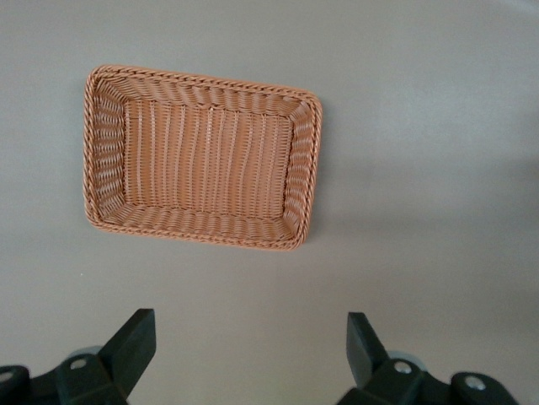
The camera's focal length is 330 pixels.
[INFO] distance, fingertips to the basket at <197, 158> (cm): 41.9
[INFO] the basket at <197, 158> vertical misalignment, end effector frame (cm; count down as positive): -10.8
